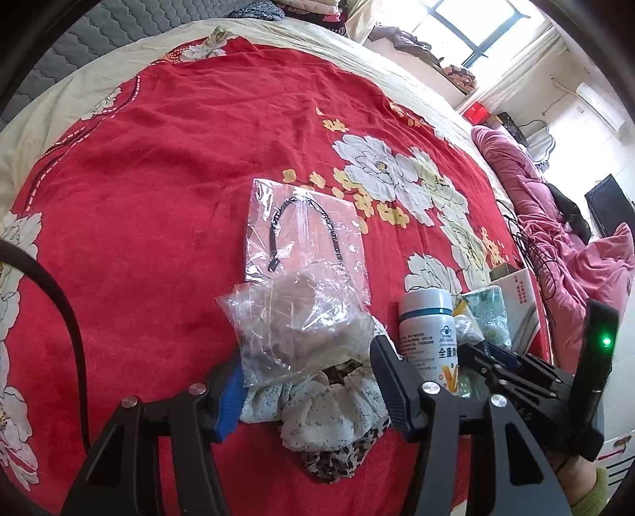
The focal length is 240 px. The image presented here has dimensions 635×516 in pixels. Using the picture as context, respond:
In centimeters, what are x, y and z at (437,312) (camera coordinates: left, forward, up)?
(-9.5, 17.1, -2.7)

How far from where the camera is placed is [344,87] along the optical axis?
1.210 feet

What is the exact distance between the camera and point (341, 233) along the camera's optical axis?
18.6 cm

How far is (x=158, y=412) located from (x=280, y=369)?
0.052 metres

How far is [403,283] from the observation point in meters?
0.218

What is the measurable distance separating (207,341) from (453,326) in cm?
17.6

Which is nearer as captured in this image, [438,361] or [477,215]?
[438,361]

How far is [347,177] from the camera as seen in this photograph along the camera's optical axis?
0.252 metres

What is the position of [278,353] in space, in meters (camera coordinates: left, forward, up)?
(0.014, 0.093, -0.030)

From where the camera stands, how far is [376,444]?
14.3 centimetres

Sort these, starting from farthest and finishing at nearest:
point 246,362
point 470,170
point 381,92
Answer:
point 470,170 > point 381,92 > point 246,362

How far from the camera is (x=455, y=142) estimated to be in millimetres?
630

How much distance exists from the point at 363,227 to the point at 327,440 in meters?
0.183

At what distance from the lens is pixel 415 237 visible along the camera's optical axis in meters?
0.257

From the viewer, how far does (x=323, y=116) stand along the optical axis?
0.972 feet

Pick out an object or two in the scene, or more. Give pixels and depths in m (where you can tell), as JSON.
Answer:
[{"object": "white floral scrunchie", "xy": [326, 409], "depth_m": 0.108}, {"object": "crumpled clear bag", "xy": [294, 326]}, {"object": "black headband", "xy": [306, 234], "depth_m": 0.166}, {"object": "pink quilt", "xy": [576, 254]}, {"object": "leopard scrunchie", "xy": [337, 457], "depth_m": 0.112}]

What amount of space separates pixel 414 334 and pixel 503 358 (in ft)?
0.369

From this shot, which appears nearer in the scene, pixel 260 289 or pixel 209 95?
pixel 260 289
